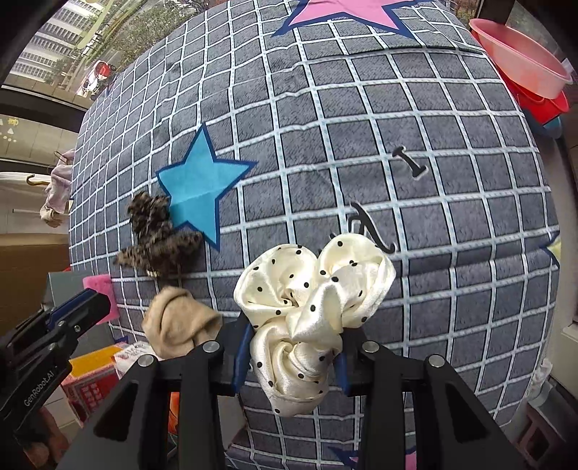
**how far away is the cream dotted scrunchie near (314, 307) from the camera in this shot
A. 3.4 in
B. 1.1 in
C. 1.9 in**
A

**Which object, the spot at pixel (159, 367) or the spot at pixel (465, 309), has more distance to the camera?
A. the spot at pixel (159, 367)
B. the spot at pixel (465, 309)**
B

**The spot at pixel (219, 96) vs the spot at pixel (457, 316): is the first one nearer the camera?
A. Yes
B. No**
B

